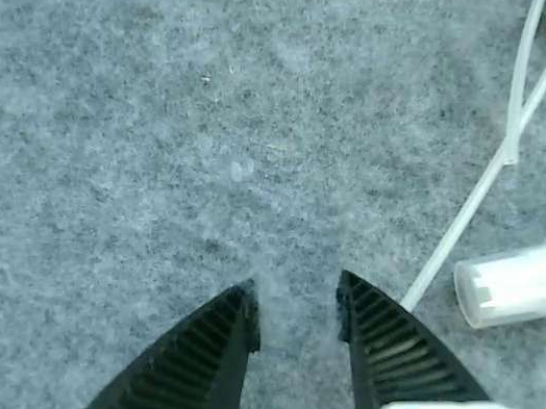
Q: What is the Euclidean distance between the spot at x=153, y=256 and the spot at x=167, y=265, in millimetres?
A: 5 millimetres
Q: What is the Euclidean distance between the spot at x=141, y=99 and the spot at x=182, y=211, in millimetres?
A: 35 millimetres
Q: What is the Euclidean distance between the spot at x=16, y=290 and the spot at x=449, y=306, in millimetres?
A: 122 millimetres
